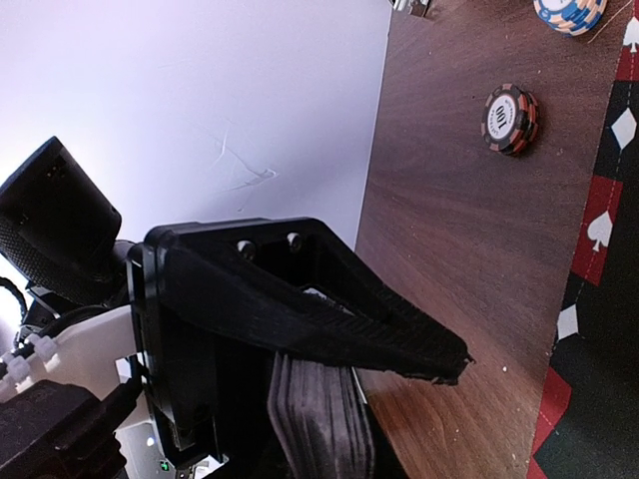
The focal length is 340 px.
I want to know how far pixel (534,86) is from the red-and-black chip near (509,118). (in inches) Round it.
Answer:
Best guess: 1 inch.
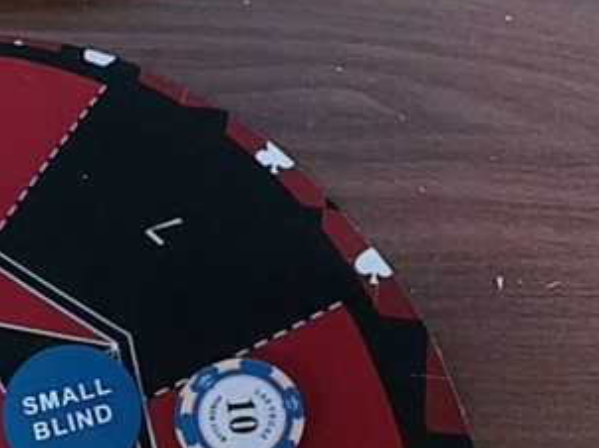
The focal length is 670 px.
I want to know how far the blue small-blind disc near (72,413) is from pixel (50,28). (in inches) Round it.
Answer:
Best guess: 7 inches.
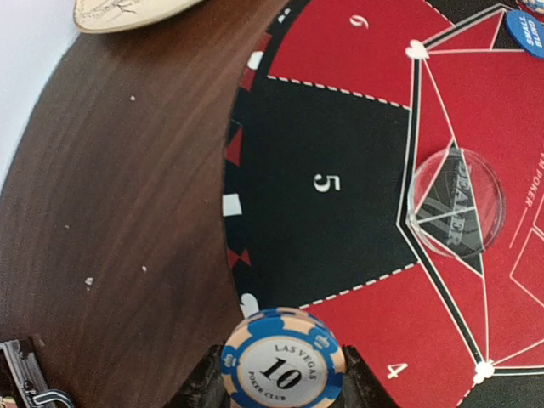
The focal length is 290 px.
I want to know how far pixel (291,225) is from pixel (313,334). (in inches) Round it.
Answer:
Best guess: 3 inches.
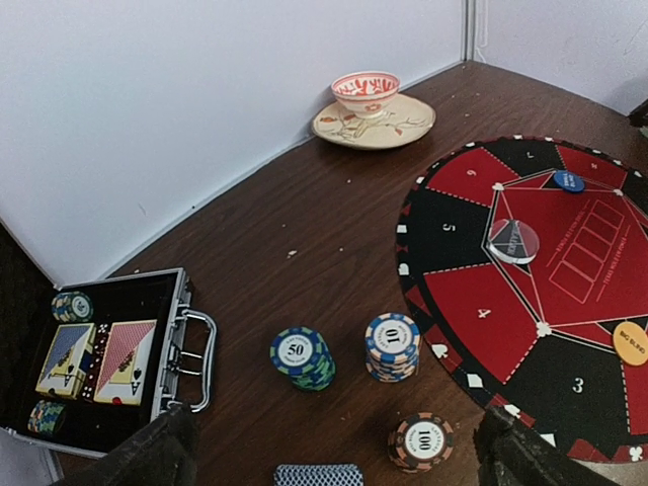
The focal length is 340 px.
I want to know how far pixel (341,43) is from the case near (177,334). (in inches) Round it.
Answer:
Best guess: 21 inches.
